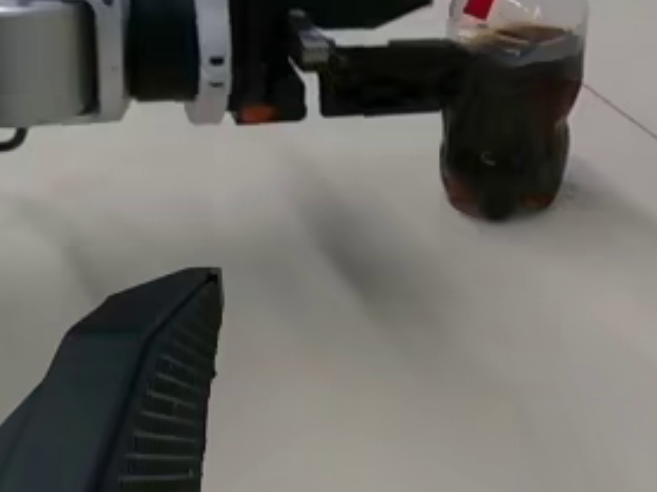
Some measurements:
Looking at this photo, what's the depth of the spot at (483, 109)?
~15.5 in
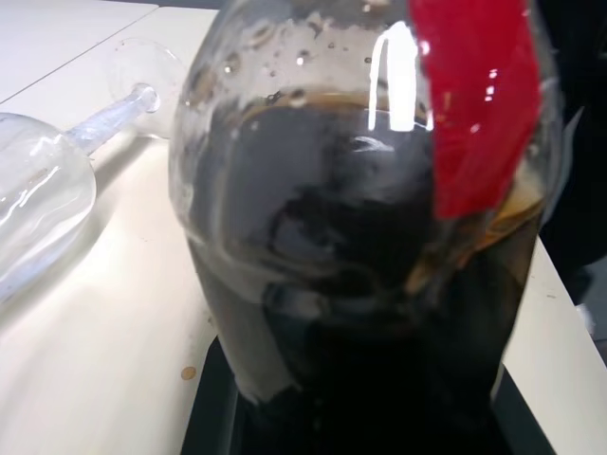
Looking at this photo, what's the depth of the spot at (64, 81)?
~13.3 in
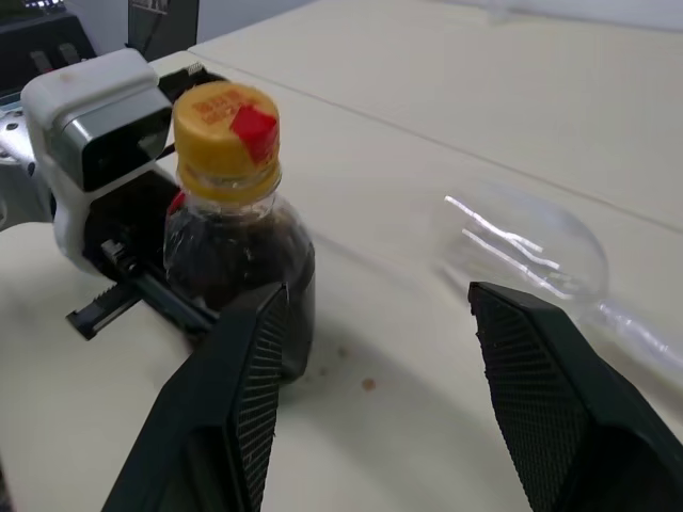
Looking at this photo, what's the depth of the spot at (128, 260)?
~7.3 in
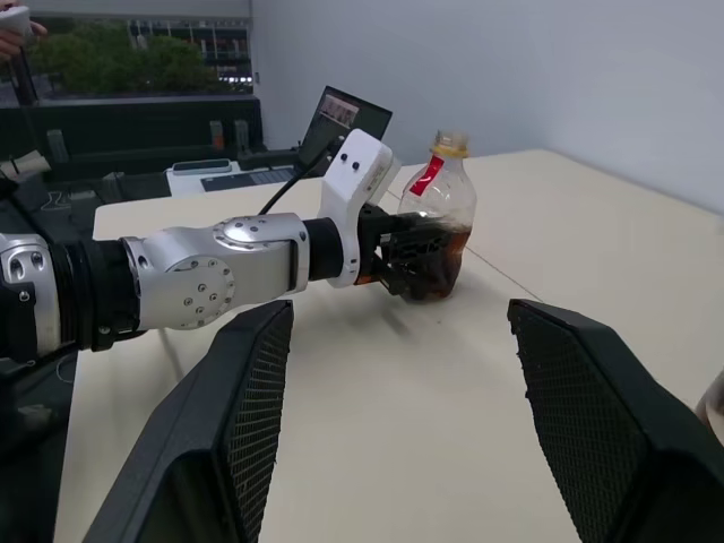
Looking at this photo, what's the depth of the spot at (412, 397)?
~12.1 in
